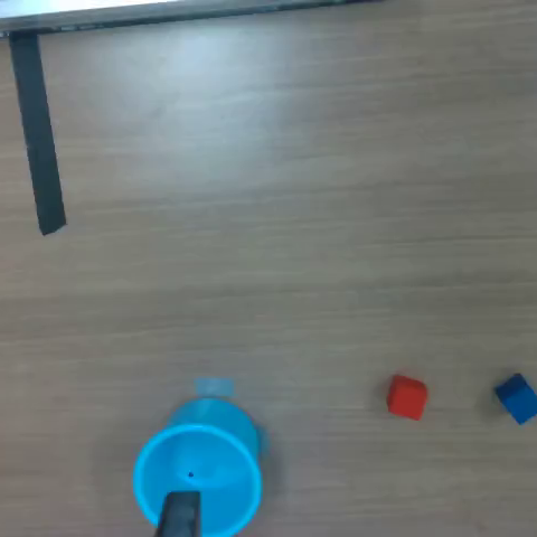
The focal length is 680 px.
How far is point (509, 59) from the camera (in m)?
0.513
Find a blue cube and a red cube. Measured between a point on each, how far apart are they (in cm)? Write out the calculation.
Blue cube: pixel (520, 398), depth ~ 54.1 cm
Red cube: pixel (406, 396), depth ~ 54.9 cm
Offset across the image ~ 8.7 cm
Depth offset = 54.9 - 54.1 = 0.8 cm
Straight-line distance = sqrt(offset across the image**2 + depth offset**2) = sqrt(8.7**2 + 0.8**2) = 8.7 cm
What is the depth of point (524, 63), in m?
0.513
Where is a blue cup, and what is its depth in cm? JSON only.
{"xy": [198, 476], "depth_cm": 60.0}
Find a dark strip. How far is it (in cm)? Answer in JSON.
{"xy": [38, 132], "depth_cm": 55.5}
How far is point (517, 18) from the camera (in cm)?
50.6
